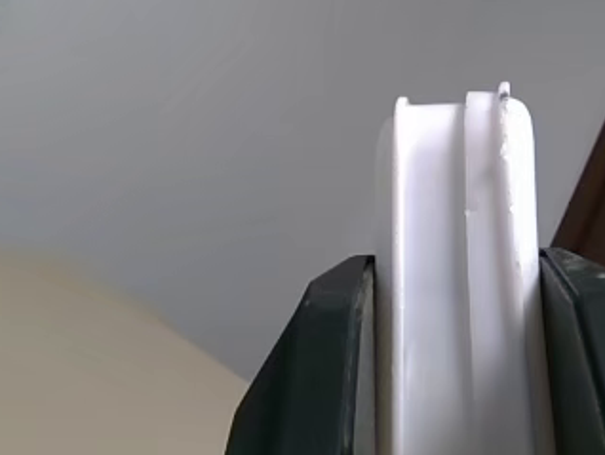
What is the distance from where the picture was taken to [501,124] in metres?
0.109

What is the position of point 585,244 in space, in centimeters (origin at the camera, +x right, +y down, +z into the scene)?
(87.9, 5.2, 226.3)

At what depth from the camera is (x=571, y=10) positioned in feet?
7.369

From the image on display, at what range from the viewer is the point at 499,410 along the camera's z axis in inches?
3.83

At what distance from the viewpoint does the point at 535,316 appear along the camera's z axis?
100mm

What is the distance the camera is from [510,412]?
97mm

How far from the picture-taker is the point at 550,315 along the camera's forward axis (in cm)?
9.8

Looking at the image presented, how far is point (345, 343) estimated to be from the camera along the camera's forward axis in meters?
0.091

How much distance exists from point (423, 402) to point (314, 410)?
25 mm

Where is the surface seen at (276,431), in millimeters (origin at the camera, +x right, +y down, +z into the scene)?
(-3, 21, 80)

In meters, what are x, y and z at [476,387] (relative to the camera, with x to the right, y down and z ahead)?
(0.023, 0.022, 0.099)

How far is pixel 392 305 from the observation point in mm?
105

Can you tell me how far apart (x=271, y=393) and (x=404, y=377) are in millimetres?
24

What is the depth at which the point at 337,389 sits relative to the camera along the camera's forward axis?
0.084 meters
